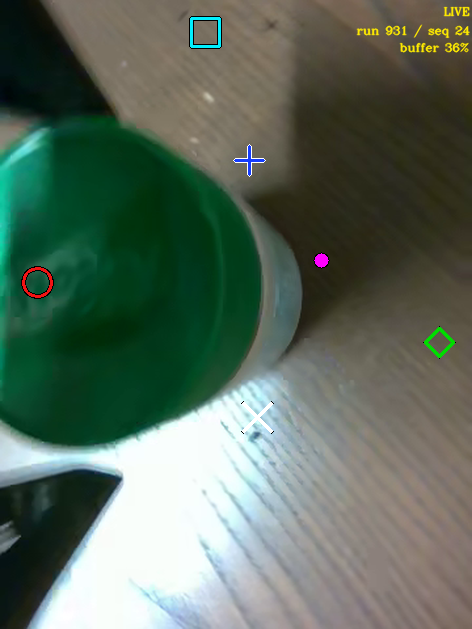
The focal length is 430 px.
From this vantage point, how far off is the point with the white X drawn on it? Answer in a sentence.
The camera sees the point with the white X drawn on it at a depth of 15.8 cm.
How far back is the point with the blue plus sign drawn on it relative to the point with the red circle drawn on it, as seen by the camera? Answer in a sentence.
The depth of the point with the blue plus sign drawn on it exceeds that of the point with the red circle drawn on it by 7.9 cm.
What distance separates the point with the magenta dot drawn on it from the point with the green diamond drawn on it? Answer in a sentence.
The point with the green diamond drawn on it lies at a distance from the point with the magenta dot drawn on it of about 4.8 cm.
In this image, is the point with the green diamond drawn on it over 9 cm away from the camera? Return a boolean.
true
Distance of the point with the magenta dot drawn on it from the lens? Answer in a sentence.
In camera coordinates, the point with the magenta dot drawn on it has a depth of 15.1 cm.
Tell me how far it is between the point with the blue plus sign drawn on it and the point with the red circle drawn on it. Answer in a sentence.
A string stretched from the point with the blue plus sign drawn on it to the point with the red circle drawn on it would measure 10.4 cm.
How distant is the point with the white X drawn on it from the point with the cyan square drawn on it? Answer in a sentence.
As the crow flies, the point with the cyan square drawn on it to the point with the white X drawn on it is 15.3 cm.
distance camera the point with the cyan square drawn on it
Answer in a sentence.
The distance from the camera to the point with the cyan square drawn on it is 16.5 cm.
